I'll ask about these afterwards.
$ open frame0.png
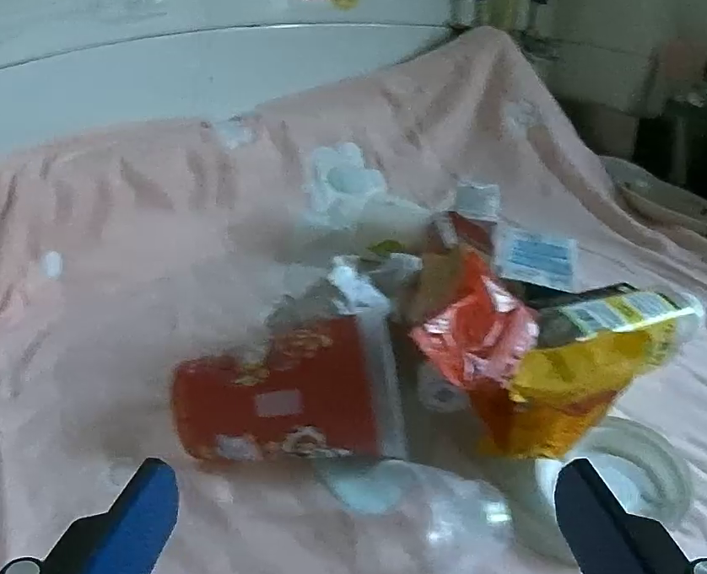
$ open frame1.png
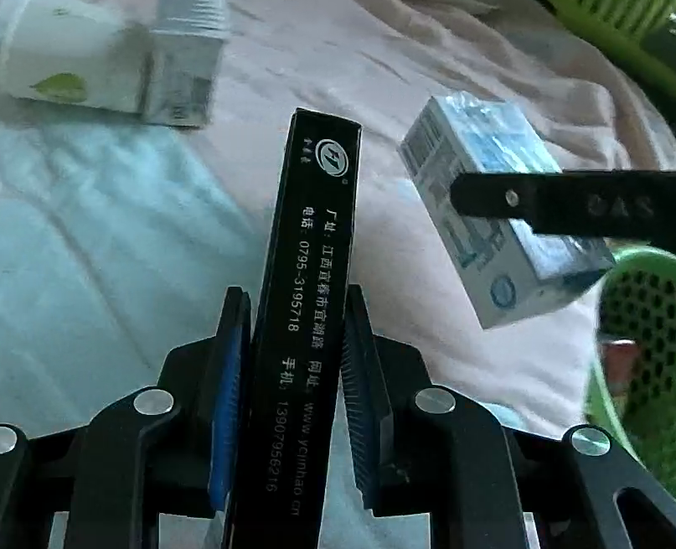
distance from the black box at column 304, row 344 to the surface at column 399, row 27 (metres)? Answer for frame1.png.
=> approx. 0.409 m
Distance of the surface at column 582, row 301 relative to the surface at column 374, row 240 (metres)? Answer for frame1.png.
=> approx. 0.143 m
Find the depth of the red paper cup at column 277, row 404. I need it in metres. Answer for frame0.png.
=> approx. 0.247 m
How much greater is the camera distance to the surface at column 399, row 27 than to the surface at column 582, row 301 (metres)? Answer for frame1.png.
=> approx. 0.132 m
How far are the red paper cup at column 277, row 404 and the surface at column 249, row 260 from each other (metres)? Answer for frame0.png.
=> approx. 0.271 m
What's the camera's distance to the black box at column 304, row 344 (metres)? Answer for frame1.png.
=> approx. 0.114 m
